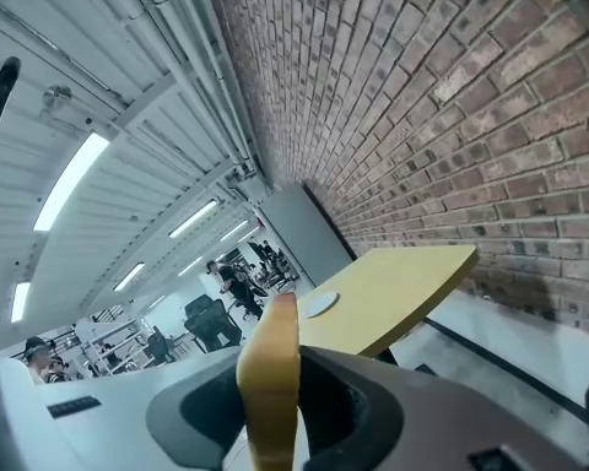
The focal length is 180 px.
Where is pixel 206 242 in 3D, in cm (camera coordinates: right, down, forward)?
(-247.0, 15.0, 488.8)

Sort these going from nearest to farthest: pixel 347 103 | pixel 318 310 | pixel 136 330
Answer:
pixel 318 310 < pixel 347 103 < pixel 136 330

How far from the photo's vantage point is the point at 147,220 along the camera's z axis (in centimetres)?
305.1

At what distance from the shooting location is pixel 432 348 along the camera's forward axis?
2.911 feet

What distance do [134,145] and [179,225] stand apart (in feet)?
6.905

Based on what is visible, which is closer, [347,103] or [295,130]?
[347,103]

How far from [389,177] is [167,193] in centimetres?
342.0

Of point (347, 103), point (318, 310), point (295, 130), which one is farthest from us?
point (295, 130)

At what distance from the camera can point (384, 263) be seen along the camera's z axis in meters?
0.683

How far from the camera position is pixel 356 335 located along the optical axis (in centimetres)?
38.6

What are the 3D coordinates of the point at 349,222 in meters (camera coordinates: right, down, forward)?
(0.484, -0.119, 1.640)

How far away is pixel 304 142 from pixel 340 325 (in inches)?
51.26

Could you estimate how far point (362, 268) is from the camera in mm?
794

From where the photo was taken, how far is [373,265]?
29.14 inches

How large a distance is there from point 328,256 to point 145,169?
2695 mm

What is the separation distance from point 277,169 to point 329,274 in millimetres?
1723

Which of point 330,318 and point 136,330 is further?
point 136,330

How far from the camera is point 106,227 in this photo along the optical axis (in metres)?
2.241

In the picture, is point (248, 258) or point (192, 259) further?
point (248, 258)

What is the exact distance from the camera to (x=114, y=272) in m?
3.117

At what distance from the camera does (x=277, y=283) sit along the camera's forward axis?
555.9cm

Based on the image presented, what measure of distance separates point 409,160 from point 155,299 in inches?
244.74

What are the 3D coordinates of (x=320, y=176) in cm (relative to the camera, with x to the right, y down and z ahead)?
(22.1, -49.5, 153.5)
